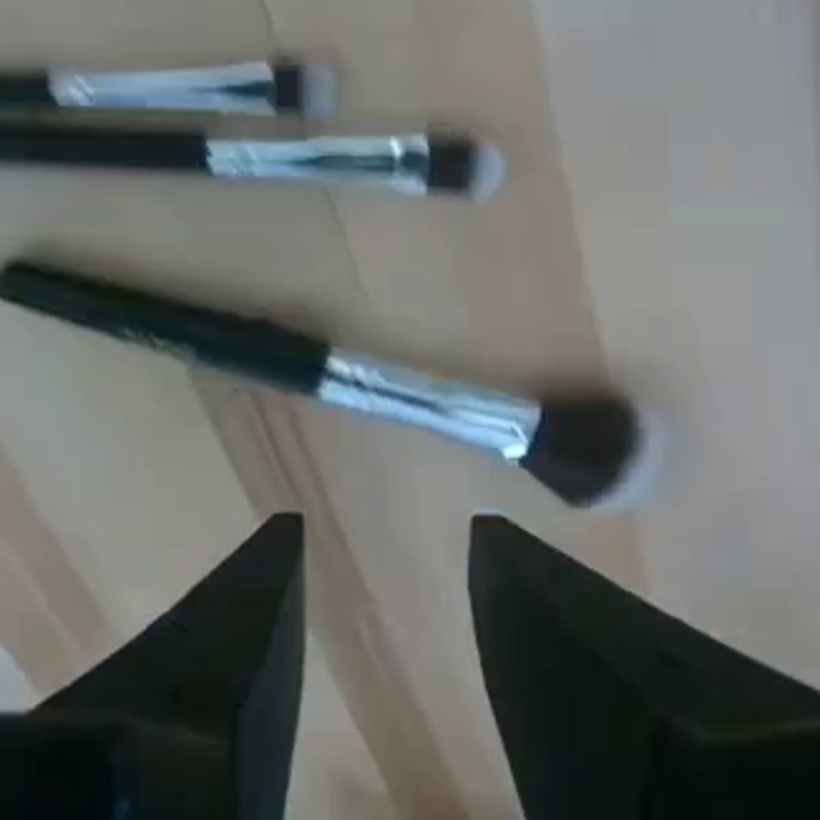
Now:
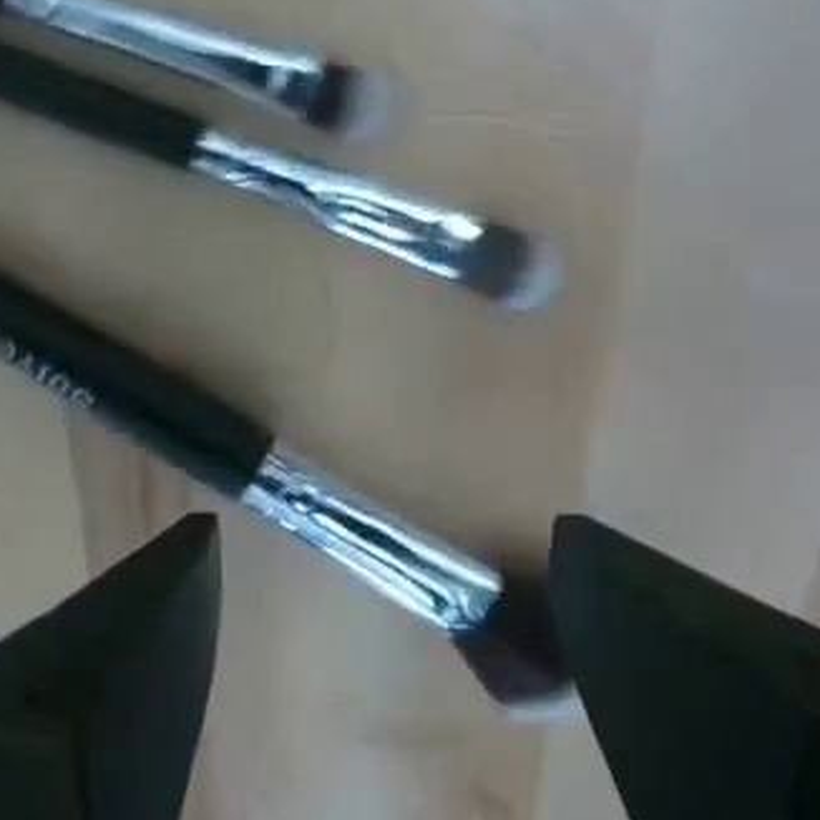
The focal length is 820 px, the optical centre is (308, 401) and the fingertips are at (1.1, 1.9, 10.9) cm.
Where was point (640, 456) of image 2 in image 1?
[633, 268]
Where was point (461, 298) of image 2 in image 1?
[438, 203]
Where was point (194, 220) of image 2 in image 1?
[232, 206]
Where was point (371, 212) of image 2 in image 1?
[346, 162]
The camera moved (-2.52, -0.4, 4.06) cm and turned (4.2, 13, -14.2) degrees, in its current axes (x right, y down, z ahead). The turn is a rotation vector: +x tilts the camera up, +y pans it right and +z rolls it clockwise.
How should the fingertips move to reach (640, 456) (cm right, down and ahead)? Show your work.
Match in image 1: (633, 268)
Lens distortion: small
Corrected for the turn = (633, 268) rotated by (-4.2, -13, 14.2) degrees = (446, 391)
Shift in x = 446 − 640 = -194 px
Pixels from centre = 446 − 308 = 138 px
Depth = (focal length × move right − pixels from centre × move ahead) ÷ shift = (820 × (-2.52) − 138 × 4.06) ÷ (-194) = (-2066.4 − 560.28) ÷ (-194) = -2626.68 ÷ (-194) = 13.5 cm
Right of the camera = (x − centre x) × depth ÷ focal length = (640 − 308) × 13.5 ÷ 820 = 5.5 cm
Down from the camera = (y − centre y) × depth ÷ focal length = (456 − 401) × 13.5 ÷ 820 = 0.9 cm
Offset = (right, down, depth) − fingertips = (5.5, 0.9, 13.5) − (1.1, 1.9, 10.9) = (4.4, -1.0, 2.6) cm
Is that point where the fingertips would close? no
